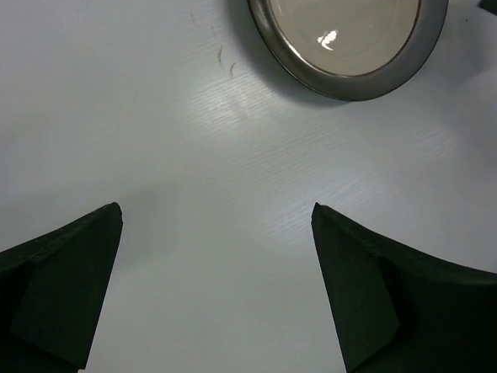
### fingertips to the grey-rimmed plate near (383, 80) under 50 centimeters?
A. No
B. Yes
B

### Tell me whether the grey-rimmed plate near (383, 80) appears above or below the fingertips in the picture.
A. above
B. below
A

